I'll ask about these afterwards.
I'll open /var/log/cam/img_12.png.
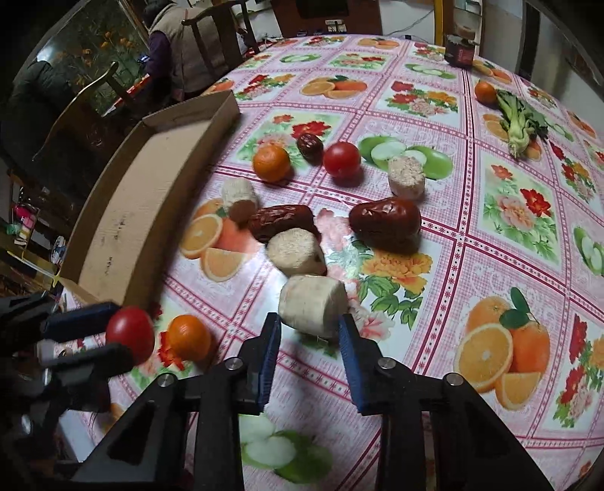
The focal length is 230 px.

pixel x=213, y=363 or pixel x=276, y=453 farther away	pixel x=213, y=363
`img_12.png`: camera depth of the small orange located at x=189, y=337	13.2 cm
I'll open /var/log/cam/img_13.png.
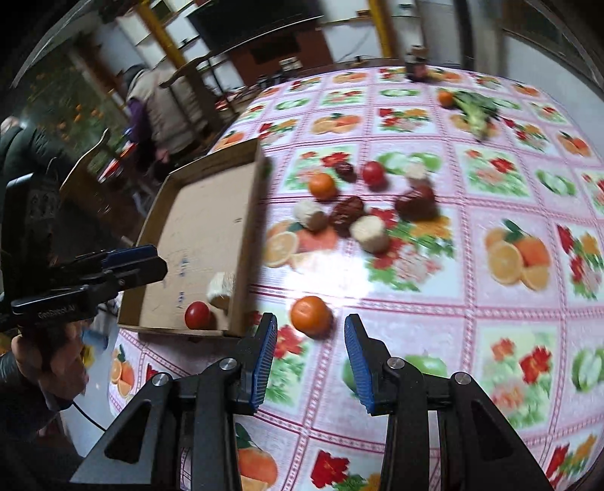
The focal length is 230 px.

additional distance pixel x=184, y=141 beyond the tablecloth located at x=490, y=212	93.0 cm
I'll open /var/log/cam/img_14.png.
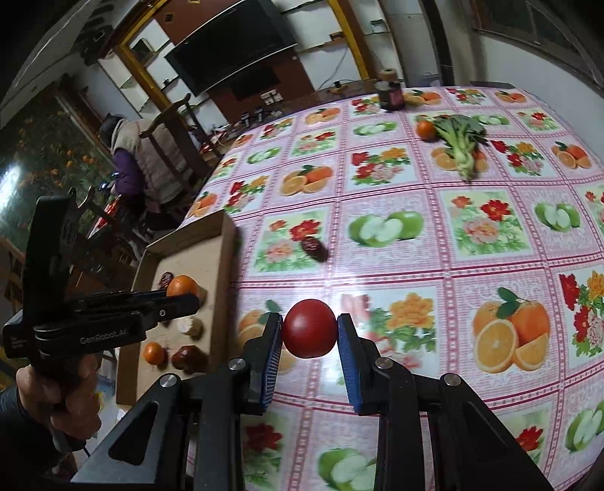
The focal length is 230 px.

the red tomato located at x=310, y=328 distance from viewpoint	11.2 cm
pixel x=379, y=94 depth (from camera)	37.7 cm
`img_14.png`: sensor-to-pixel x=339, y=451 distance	14.7 cm
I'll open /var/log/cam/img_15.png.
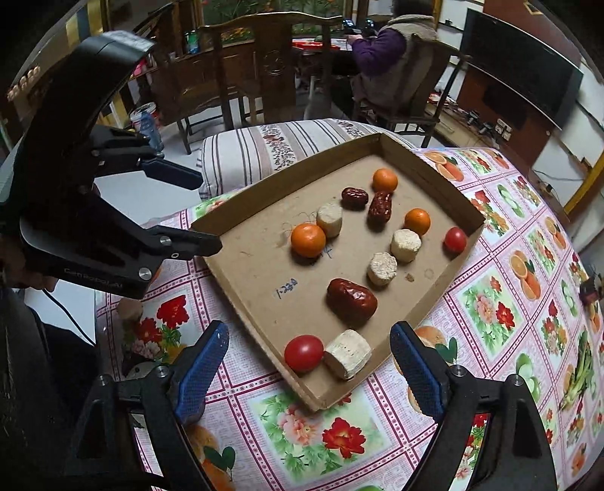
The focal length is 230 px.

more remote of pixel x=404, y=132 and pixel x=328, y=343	pixel x=404, y=132
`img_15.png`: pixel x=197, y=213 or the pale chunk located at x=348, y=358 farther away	pixel x=197, y=213
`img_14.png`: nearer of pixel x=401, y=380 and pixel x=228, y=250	pixel x=401, y=380
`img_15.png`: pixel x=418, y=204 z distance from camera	29.0 cm
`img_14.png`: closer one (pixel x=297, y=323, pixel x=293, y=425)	pixel x=297, y=323
